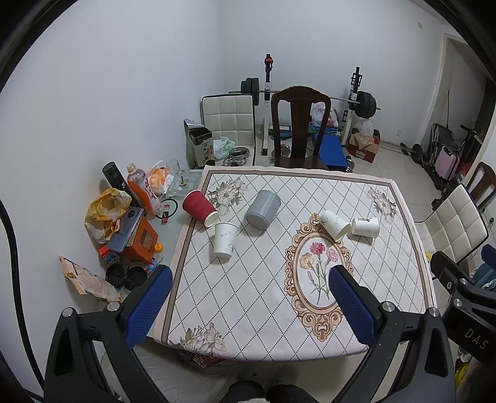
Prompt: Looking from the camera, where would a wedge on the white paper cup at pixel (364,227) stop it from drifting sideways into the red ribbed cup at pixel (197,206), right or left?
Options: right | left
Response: left

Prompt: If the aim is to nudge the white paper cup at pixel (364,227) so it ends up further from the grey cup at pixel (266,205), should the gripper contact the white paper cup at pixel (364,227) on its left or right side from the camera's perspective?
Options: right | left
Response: left

